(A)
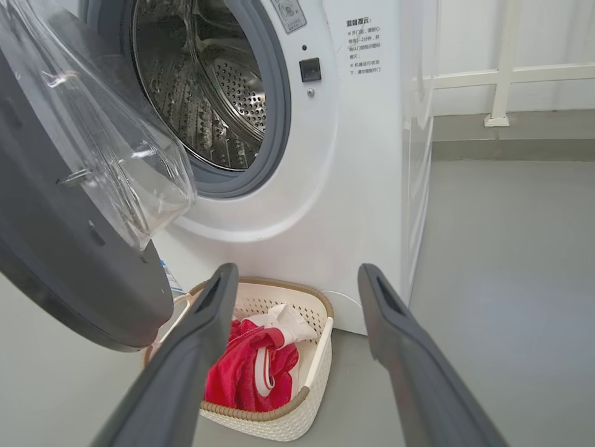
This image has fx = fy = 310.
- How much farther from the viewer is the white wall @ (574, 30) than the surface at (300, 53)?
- by 62.4 cm
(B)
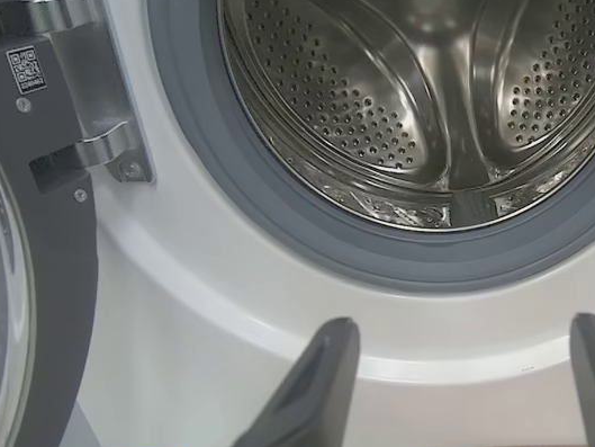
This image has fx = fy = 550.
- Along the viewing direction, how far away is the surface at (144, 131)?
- Maybe 40.7 cm.
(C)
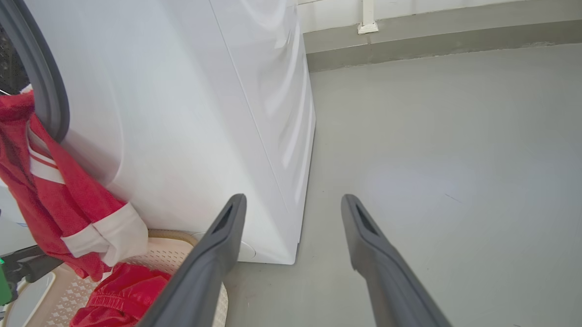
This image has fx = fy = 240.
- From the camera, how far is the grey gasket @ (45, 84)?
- Roughly 22.5 cm.
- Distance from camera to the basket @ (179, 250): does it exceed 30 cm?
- Yes.
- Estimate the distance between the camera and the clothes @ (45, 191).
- 25.7 cm, roughly.
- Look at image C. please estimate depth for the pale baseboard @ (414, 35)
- Close to 90.2 cm.
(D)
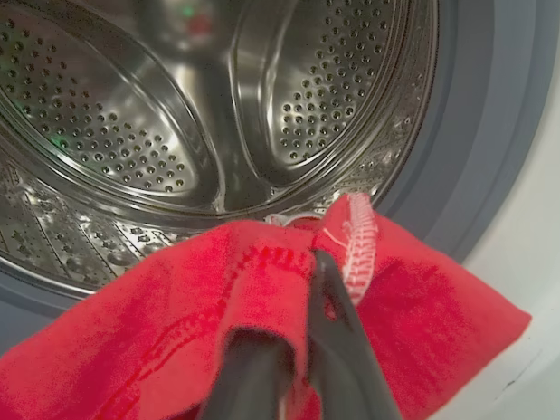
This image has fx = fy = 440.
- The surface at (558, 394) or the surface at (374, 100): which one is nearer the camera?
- The closer one is the surface at (558, 394).
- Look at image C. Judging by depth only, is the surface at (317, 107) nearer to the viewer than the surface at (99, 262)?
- No.
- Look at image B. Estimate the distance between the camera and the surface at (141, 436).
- Estimated at 52.8 cm.
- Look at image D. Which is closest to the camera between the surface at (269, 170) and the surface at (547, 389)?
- The surface at (547, 389) is nearer.
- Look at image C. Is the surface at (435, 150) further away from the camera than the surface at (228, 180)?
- Yes.
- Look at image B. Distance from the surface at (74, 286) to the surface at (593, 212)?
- 34.0 cm
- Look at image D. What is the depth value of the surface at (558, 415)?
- It's 24.7 cm away.
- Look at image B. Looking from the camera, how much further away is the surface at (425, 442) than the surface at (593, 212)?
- By about 13.0 cm.
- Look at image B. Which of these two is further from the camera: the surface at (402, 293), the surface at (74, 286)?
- The farther one is the surface at (402, 293).
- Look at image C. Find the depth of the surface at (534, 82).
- Somewhere near 69.6 cm.
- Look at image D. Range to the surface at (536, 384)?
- That's 24.2 cm.
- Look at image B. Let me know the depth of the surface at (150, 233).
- Roughly 44.5 cm.
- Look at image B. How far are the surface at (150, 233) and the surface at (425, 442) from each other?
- That's roughly 30.0 cm.
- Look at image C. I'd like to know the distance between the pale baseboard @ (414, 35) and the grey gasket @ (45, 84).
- About 103.4 cm apart.
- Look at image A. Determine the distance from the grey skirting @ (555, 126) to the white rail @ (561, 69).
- Looks like 17.6 cm.
